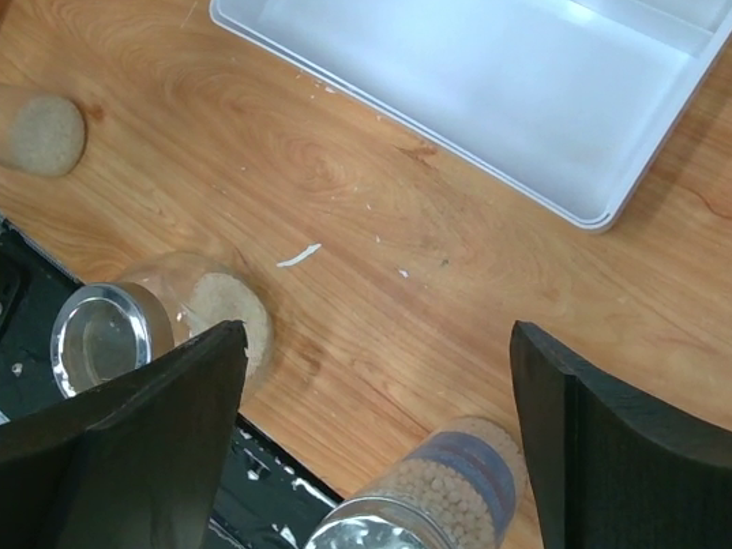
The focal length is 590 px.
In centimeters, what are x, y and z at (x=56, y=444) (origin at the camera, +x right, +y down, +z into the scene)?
(-3.8, 2.1, 7.4)

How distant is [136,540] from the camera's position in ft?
0.30

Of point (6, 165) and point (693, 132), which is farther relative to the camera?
point (6, 165)

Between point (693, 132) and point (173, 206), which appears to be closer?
point (693, 132)

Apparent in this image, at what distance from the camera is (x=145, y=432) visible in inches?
3.71

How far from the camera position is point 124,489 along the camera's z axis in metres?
0.09

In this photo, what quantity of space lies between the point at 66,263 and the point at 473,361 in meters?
0.32

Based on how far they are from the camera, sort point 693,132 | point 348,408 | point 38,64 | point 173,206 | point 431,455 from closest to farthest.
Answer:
point 431,455 < point 693,132 < point 348,408 < point 173,206 < point 38,64

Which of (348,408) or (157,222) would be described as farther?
(157,222)

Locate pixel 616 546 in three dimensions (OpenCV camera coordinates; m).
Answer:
(0.033, 0.036, 0.076)

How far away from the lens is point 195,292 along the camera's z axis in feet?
1.07

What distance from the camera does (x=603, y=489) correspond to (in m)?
0.08

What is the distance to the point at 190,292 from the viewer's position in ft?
1.07

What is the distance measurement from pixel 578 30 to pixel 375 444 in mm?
262

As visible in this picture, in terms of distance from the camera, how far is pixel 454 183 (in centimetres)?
33.5

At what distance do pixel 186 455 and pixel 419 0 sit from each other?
1.021ft

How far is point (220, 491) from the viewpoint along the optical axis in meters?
0.40

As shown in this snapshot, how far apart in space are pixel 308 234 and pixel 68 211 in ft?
0.69

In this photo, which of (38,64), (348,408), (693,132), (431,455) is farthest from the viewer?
(38,64)

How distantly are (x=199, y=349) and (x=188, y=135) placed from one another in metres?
0.33

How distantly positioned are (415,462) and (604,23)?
0.797 ft

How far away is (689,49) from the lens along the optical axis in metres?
0.28

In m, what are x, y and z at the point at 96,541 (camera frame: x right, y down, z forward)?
(-0.036, 0.035, 0.080)
